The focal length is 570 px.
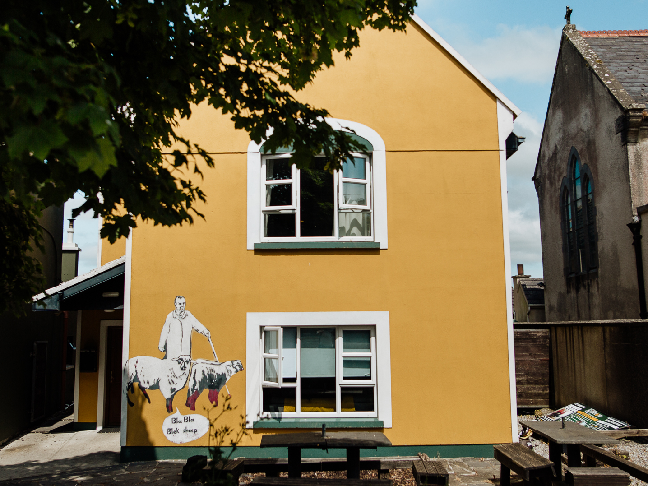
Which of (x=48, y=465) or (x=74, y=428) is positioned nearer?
(x=48, y=465)

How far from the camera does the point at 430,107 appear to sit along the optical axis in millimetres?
9864

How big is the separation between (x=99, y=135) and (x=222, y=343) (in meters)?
6.82

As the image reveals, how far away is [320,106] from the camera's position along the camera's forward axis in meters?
9.74

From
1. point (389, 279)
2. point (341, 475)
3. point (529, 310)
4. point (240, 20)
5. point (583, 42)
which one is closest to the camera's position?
point (240, 20)

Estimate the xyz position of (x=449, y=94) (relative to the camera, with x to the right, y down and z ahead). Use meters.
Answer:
(2.17, -2.59, 9.89)

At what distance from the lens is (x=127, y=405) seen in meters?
9.12

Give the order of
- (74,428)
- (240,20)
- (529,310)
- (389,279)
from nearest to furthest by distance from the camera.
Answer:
(240,20)
(389,279)
(74,428)
(529,310)

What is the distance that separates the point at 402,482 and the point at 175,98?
226 inches

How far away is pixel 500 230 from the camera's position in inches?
380

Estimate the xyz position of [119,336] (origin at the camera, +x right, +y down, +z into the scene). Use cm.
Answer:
(-461, 210, 1256)

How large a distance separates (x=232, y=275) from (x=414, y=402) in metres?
3.62

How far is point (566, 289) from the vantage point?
20934 millimetres

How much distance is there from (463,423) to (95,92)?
816 cm

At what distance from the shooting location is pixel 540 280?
32359 mm

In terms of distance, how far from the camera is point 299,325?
928cm

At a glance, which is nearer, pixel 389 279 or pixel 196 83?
pixel 196 83

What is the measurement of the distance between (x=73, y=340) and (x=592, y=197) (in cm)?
1666

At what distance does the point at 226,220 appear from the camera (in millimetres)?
9518

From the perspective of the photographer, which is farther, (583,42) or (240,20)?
(583,42)

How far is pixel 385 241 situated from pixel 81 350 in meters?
7.48

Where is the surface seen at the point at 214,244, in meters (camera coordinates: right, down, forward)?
(-1.85, 0.02, 9.48)

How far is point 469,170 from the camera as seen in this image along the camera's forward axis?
973 cm
